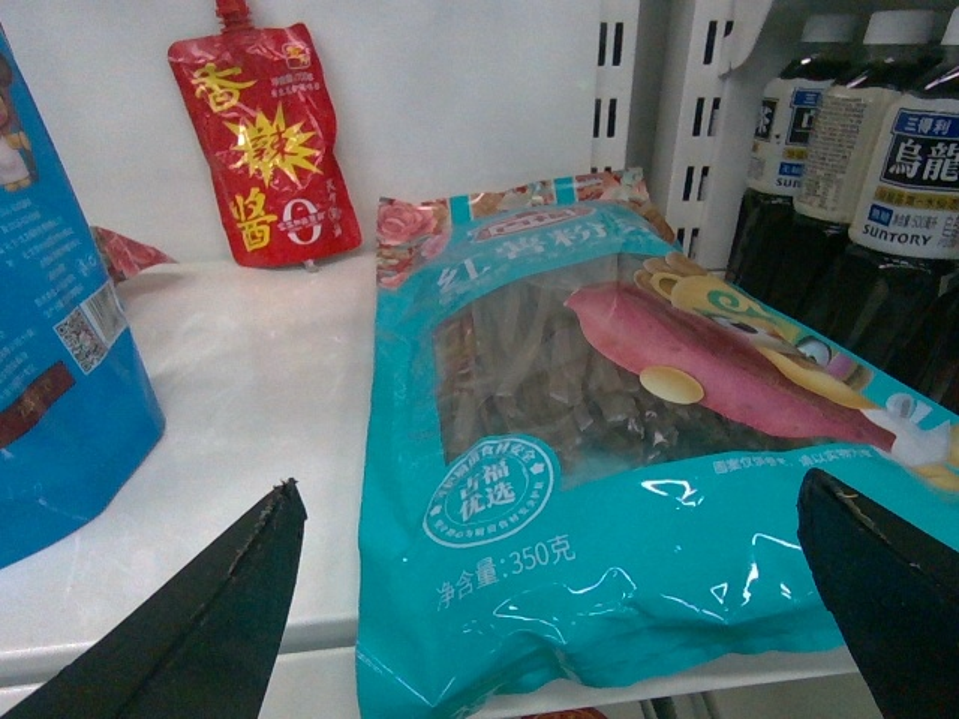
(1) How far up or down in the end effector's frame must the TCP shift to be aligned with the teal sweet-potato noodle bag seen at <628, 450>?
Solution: 40 millimeters down.
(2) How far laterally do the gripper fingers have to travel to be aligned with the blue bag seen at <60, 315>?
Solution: 160 millimeters left.
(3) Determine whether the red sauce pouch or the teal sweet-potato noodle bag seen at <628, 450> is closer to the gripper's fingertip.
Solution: The teal sweet-potato noodle bag.
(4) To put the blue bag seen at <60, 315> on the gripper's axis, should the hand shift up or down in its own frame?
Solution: Down.
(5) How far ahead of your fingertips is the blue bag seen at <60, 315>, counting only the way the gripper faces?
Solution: 120 millimeters.
